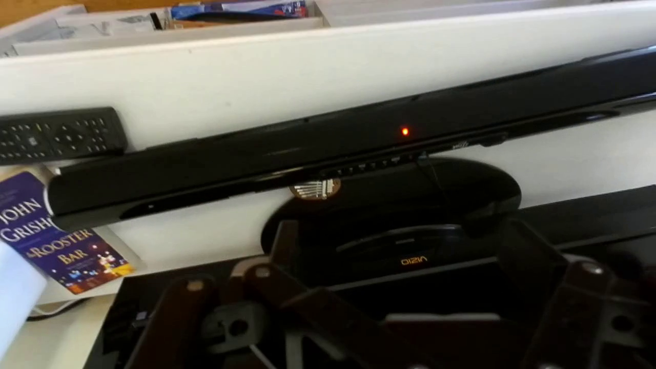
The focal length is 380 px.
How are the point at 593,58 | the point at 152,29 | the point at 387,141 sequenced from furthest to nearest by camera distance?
the point at 152,29 > the point at 593,58 > the point at 387,141

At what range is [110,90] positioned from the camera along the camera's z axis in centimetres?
43.9

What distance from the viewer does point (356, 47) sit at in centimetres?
43.8

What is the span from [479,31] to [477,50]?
0.02m

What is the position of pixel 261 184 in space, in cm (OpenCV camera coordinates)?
(-7.6, -0.2, 41.6)

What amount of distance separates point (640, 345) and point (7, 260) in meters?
0.62

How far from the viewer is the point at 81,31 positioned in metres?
0.82

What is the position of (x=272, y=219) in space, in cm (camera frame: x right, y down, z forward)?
(-8.3, 4.8, 54.5)

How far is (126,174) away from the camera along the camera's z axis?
42.5 cm

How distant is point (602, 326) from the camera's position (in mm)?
86

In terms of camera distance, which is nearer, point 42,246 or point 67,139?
point 67,139

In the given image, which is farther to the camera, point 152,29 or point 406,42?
point 152,29

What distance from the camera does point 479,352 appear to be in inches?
3.31

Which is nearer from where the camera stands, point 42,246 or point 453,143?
point 453,143

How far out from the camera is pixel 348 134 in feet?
1.38

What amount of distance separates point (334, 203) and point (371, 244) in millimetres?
79

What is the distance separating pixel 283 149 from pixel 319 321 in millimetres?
342

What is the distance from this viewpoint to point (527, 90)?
1.440ft

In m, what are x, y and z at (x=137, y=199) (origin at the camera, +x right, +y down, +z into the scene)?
(-0.219, 0.015, 0.427)

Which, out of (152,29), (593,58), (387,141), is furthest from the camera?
(152,29)

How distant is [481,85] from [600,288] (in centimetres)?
38.0

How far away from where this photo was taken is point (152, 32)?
799mm

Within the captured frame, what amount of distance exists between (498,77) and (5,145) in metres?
0.59
